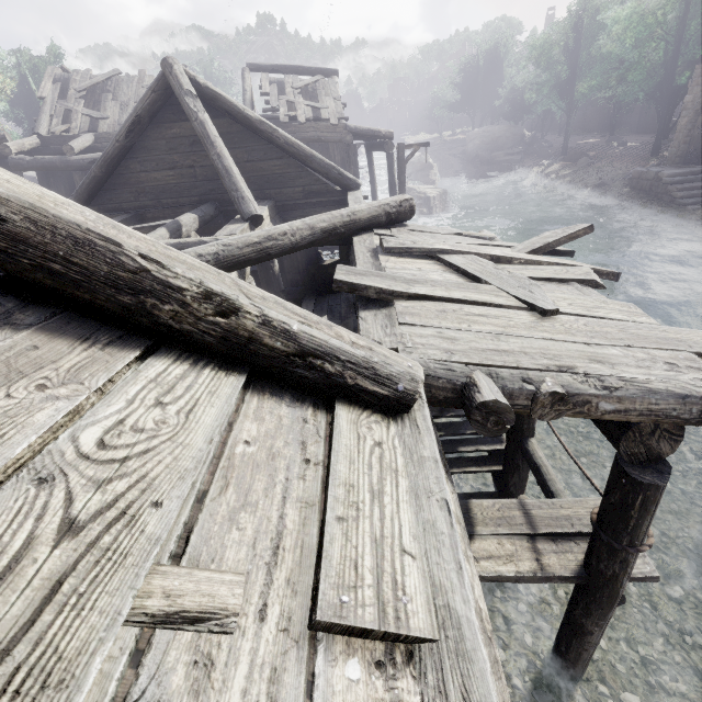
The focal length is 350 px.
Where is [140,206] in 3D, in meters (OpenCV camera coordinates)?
(-6.09, -4.18, 10.18)

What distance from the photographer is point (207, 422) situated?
4.55 ft

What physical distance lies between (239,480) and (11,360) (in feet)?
3.18

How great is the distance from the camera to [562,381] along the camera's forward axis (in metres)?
2.57

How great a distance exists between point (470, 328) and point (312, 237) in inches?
120

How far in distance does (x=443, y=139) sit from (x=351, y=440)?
238 feet

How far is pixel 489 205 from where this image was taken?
3006 centimetres

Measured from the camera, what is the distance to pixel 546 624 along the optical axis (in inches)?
226

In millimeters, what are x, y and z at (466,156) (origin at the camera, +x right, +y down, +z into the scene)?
(14764, -24840, 44781)

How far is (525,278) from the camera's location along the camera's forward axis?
3.94 m

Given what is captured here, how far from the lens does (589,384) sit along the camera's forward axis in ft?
8.45

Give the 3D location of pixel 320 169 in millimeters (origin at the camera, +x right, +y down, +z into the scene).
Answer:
(-823, -4954, 9578)

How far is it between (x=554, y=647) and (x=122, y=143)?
13.8 meters

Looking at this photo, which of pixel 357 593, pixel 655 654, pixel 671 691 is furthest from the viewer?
pixel 655 654

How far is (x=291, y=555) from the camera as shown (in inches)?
46.9

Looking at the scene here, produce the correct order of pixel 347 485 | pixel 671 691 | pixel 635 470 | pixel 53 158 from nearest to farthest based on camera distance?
pixel 347 485
pixel 635 470
pixel 671 691
pixel 53 158

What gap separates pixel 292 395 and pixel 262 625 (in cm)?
103

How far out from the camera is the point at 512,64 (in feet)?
161

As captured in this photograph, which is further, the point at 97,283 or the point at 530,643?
the point at 530,643

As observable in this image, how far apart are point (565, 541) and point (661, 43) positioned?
3779cm

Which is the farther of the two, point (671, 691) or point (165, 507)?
point (671, 691)

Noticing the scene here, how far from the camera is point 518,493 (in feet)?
21.4

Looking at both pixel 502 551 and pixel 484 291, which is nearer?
pixel 484 291
